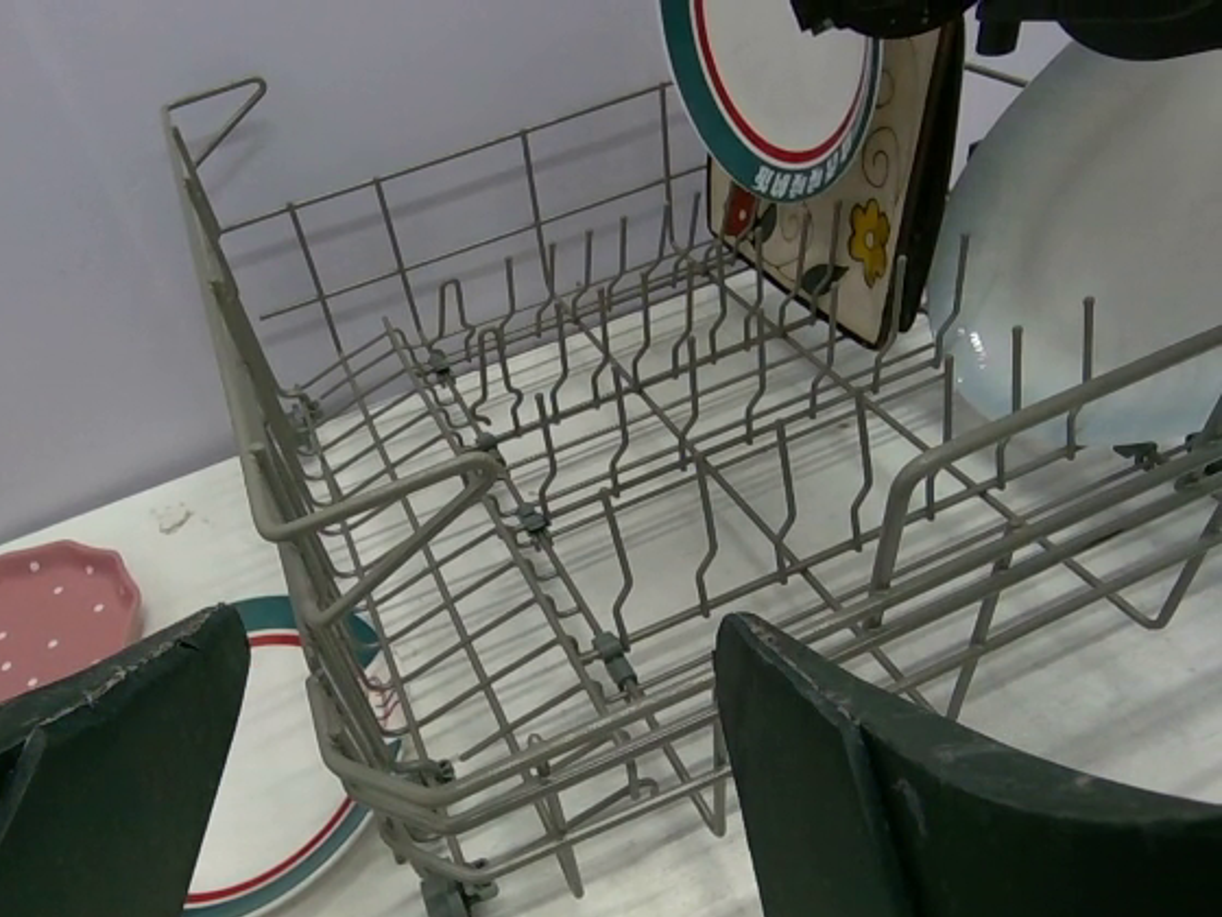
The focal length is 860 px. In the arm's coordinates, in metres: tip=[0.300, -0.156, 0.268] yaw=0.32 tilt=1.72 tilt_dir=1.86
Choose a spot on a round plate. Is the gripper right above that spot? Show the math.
Round plate: at (284, 819)
Where the gripper would land: below the image
Offset right in the image ≈ -0.152 m
Offset up in the image ≈ 0.118 m
Image right, in the arm's axes = (cos(yaw), sin(yaw)) = (cos(0.32), sin(0.32)) = (0.949, 0.315)
Image up, in the arm's axes = (-sin(yaw), cos(yaw)) = (-0.315, 0.949)
Move = offset right * image right + offset up * image up = -0.152 * (0.949, 0.315) + 0.118 * (-0.315, 0.949) = (-0.181, 0.064) m
Goal = tip + move = (0.300, -0.156) + (-0.181, 0.064) = (0.119, -0.092) m
Distance to move = sqrt((-0.181)^2 + 0.064^2) = 0.192 m
Lined up (within 0.02 m)? 0.192 >= 0.02, so no
